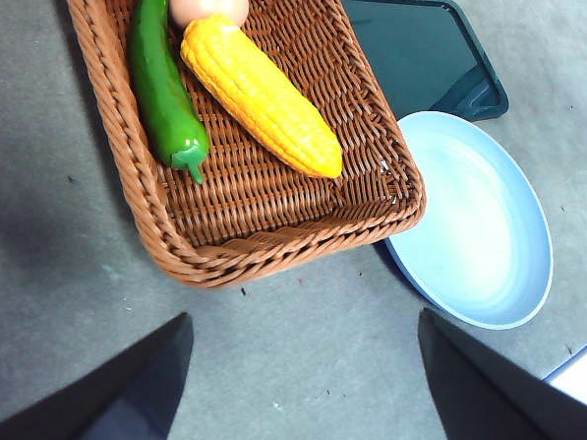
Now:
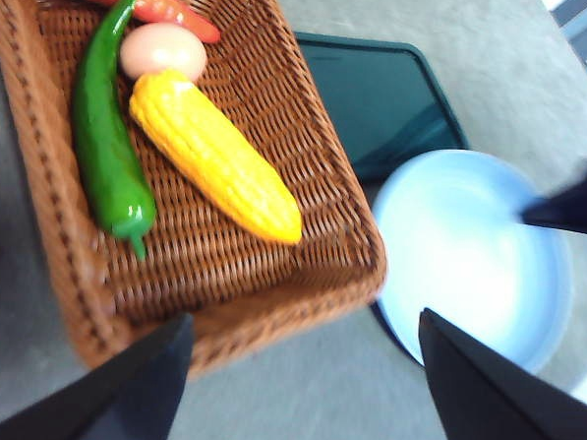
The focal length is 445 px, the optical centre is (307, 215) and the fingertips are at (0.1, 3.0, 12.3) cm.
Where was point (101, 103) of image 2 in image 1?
[156, 47]
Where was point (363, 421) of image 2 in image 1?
[403, 347]
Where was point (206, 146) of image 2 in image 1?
[253, 84]
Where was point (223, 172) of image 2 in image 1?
[268, 109]
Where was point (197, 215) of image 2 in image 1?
[244, 154]
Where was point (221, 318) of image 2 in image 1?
[271, 239]
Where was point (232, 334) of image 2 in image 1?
[283, 248]
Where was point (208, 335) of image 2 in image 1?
[261, 250]
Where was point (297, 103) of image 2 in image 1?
[336, 48]
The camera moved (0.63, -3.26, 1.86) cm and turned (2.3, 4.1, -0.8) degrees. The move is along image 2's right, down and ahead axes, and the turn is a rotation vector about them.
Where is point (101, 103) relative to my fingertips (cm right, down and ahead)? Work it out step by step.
Same point in image 1: (156, 47)
Lens distortion: small
Corrected for the turn = (156, 47) rotated by (-2.3, -4.1, 0.8) degrees = (124, 61)
Parallax in y = 61 − 103 = -42 px
Pixels from centre = 61 − 215 = -154 px
Depth = (focal length × move down − pixels from centre × move ahead) / parallax = (445 × (-3.26) − (-154) × 1.86) / (-42) = (-1450.7 − (-286.44)) / (-42) = -1164.26 / (-42) = 27.7 cm
Right of the camera ≈ -12.6 cm
Down from the camera ≈ -6.8 cm
Offset = (right, down, depth) − fingertips = (-12.6, -6.8, 27.7) − (0.1, 3.0, 12.3) = (-12.7, -9.8, 15.4) cm
Between the fingers? no
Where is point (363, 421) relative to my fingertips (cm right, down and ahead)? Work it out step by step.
Same point in image 1: (403, 347)
Lens distortion: small
Corrected for the turn = (403, 347) rotated by (-2.3, -4.1, 0.8) degrees = (369, 366)
Parallax in y = 366 − 421 = -55 px
Pixels from centre = 366 − 215 = 151 px
Depth = (focal length × move down − pixels from centre × move ahead) / parallax = (445 × (-3.26) − 151 × 1.86) / (-55) = (-1450.7 − 280.86) / (-55) = -1731.56 / (-55) = 31.5 cm
Right of the camera = (x − centre x) × depth / focal length = (363 − 307) × 31.5 / 445 = 4.0 cm
Down from the camera = (y − centre y) × depth / focal length = (421 − 215) × 31.5 / 445 = 14.6 cm
Offset = (right, down, depth) − fingertips = (4.0, 14.6, 31.5) − (0.1, 3.0, 12.3) = (3.9, 11.6, 19.2) cm
Between the fingers? no
